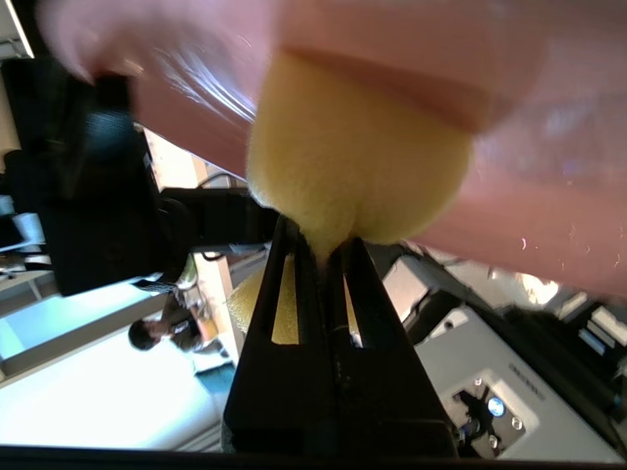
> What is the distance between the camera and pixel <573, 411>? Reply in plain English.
Approximately 42.7 centimetres.
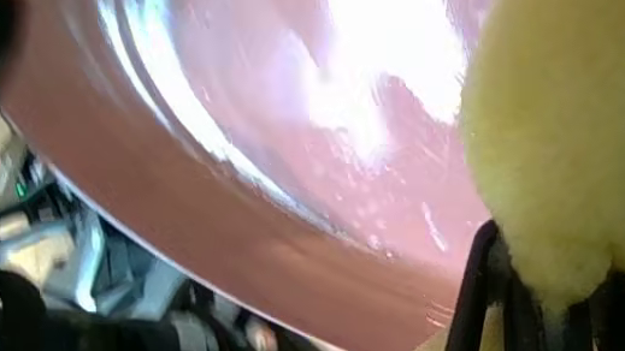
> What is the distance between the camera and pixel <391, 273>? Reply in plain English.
Approximately 24.6 centimetres.
